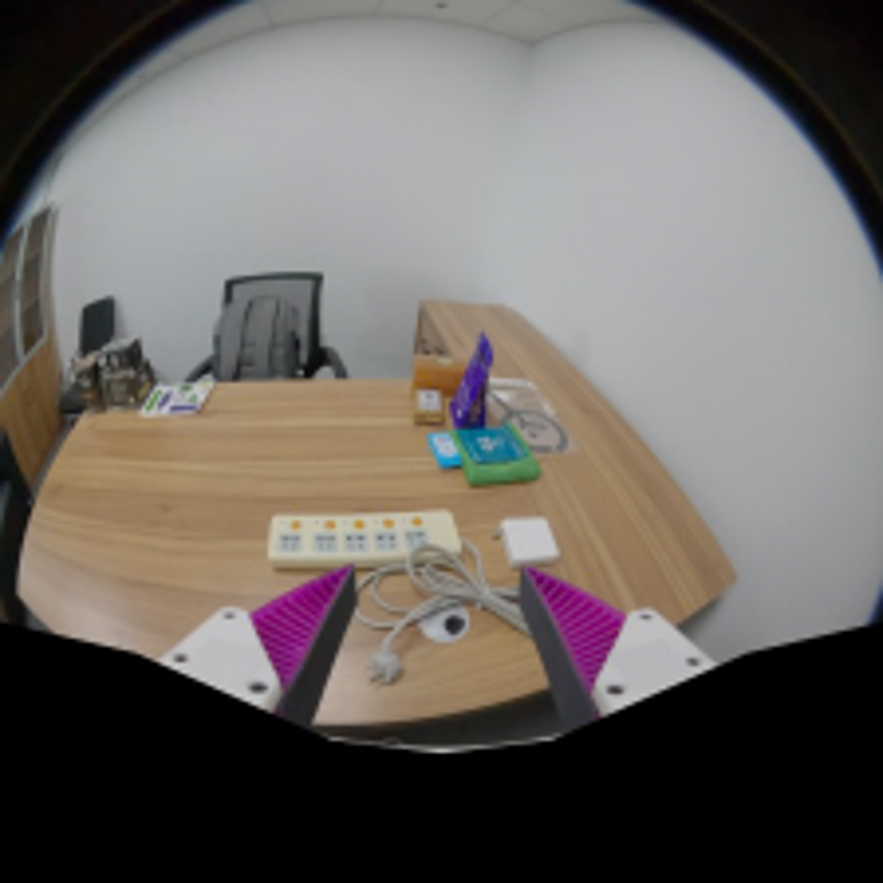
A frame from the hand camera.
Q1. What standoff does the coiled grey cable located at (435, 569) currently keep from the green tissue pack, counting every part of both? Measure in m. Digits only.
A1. 0.164

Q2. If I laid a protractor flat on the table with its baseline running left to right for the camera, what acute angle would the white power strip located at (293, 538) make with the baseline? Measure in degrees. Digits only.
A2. 11

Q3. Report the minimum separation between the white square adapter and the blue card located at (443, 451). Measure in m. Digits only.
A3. 0.150

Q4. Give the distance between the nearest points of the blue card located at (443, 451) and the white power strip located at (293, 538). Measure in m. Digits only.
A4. 0.140

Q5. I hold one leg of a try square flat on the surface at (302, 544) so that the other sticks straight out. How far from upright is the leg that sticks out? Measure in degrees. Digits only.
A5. 2

